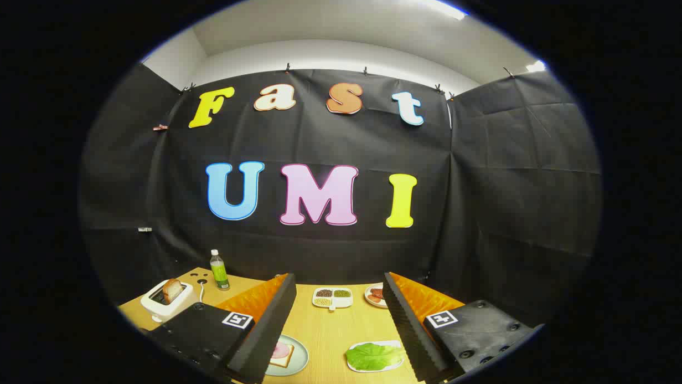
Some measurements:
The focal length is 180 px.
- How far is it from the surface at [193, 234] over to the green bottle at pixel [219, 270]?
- Just about 37.6 centimeters.
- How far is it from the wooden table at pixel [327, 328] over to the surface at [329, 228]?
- Just about 51.1 centimeters.
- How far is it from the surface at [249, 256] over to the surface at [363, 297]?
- Just about 58.4 centimeters.
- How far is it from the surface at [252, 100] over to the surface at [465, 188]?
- Just about 133.4 centimeters.
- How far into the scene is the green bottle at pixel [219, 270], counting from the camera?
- About 56.3 centimeters.
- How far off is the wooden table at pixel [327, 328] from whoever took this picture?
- Looks like 41.1 centimeters.
